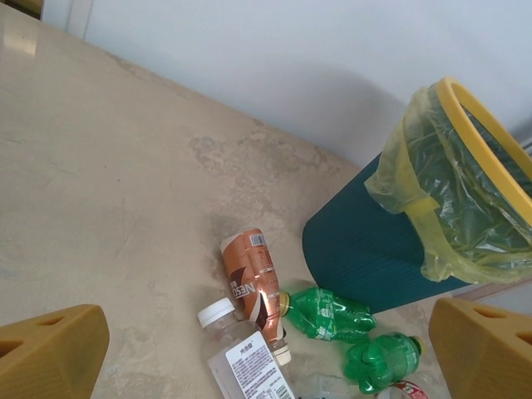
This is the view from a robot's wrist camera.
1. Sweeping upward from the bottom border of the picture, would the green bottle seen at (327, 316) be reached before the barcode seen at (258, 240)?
yes
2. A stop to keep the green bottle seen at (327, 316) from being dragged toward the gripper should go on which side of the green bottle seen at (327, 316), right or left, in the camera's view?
left
